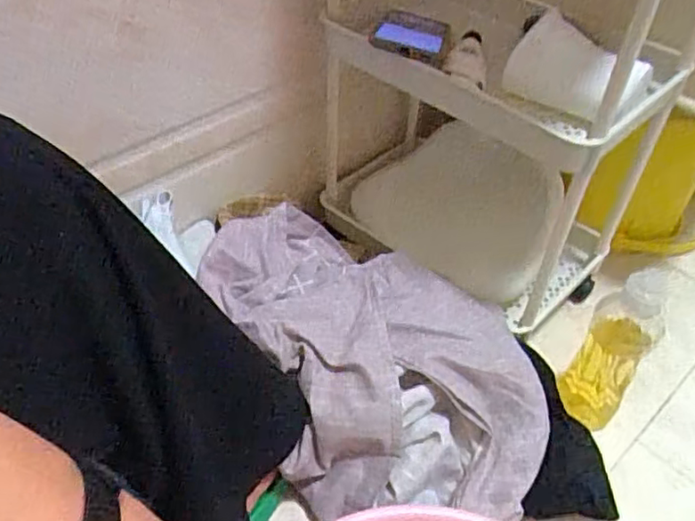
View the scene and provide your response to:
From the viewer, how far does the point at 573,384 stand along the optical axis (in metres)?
0.740

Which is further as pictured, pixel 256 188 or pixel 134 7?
pixel 256 188

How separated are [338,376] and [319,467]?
0.333 ft

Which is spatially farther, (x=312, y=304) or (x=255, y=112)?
(x=255, y=112)

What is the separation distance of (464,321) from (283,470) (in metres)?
0.245

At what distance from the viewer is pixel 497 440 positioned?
2.071ft

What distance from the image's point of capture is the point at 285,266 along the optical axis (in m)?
0.707

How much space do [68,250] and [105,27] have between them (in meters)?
0.293

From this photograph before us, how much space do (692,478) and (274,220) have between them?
1.850 feet

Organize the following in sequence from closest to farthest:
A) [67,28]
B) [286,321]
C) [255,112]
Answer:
[67,28] → [286,321] → [255,112]

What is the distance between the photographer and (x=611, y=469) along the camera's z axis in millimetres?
698

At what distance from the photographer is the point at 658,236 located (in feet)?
3.030

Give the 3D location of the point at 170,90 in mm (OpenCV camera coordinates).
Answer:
(-196, -188, 682)

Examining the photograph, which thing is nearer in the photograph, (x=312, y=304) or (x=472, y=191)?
(x=312, y=304)

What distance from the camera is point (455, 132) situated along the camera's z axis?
88.5cm

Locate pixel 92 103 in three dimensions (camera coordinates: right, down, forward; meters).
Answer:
(-0.252, -0.156, 0.612)

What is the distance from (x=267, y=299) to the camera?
0.672 meters

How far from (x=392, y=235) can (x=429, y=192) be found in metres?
0.089

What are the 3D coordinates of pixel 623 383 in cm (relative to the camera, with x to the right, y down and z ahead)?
(31.6, 14.1, 70.8)

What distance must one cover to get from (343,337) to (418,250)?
328mm

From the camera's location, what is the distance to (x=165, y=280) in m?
0.468

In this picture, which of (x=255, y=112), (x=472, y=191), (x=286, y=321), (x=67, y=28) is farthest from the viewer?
(x=472, y=191)

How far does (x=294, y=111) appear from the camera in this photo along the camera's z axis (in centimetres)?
81.9
